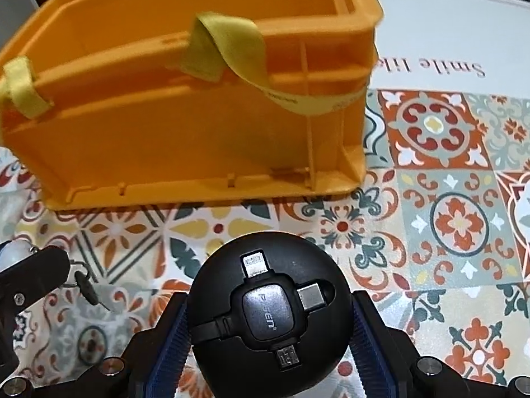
Would turning the camera right swing it away from or toward the orange bin near (131,130)? Answer: away from
Turning the photo upside down by flipping it top to bottom, on which side would the orange bin near (131,130) appear, right or left? Answer: left
